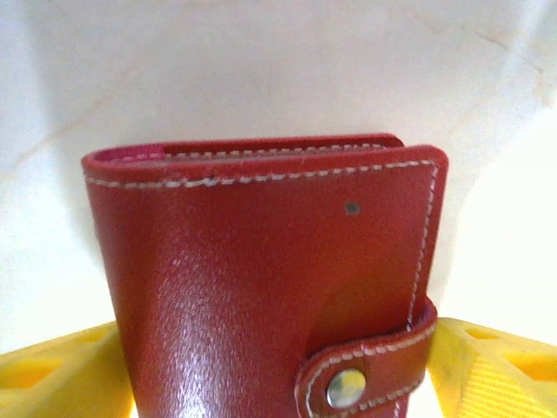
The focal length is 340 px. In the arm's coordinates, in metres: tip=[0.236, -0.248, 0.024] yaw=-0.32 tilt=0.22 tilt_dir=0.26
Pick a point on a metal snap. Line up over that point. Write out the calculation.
Metal snap: pixel (346, 388)
Spot straight below the gripper: (284, 335)
Gap right in the image ≈ 0.010 m
Gap up in the image ≈ 0.001 m
Image right, in the arm's axes = (cos(yaw), sin(yaw)) = (cos(-0.32), sin(-0.32)) = (0.949, -0.315)
Image up, in the arm's axes = (-sin(yaw), cos(yaw)) = (0.315, 0.949)
Move = gap right × image right + gap up × image up = 0.010 × (0.949, -0.315) + 0.001 × (0.315, 0.949) = (0.010, -0.002) m
Target = tip + move = (0.236, -0.248) + (0.010, -0.002) = (0.246, -0.250) m
Length of the move = √(0.010² + (-0.002)²) = 0.010 m
Lined up to begin with (within 0.02 m)? 0.010 < 0.02, so yes
